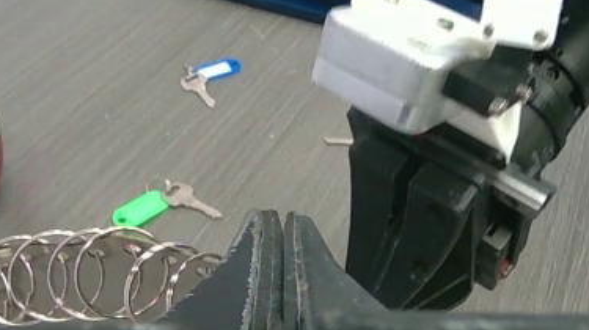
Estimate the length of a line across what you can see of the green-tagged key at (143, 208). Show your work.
Actual size ~ 4.1 cm
Opposite edges: (116, 225), (164, 197)
Size in pixels = sqrt((164 - 116)**2 + (225 - 197)**2) = 56 px
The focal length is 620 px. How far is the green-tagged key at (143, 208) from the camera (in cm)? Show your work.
Distance from the camera = focal length * actual size / size in pixels = 620 * 4.1 / 56 = 45.4 cm
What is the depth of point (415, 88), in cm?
17.2
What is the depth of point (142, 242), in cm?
45.5
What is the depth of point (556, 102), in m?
0.251
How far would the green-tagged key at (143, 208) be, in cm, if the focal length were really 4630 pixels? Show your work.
Distance from the camera = focal length * actual size / size in pixels = 4630 * 4.1 / 56 = 339.0 cm
